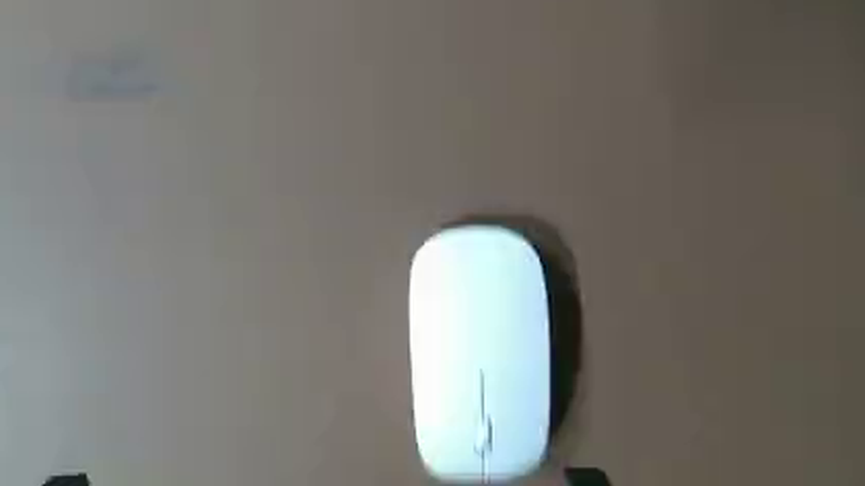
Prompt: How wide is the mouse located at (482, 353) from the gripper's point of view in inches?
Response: 2.3 in

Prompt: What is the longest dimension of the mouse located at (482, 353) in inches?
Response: 4.4 in

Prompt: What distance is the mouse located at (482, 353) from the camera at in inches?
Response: 13.0 in

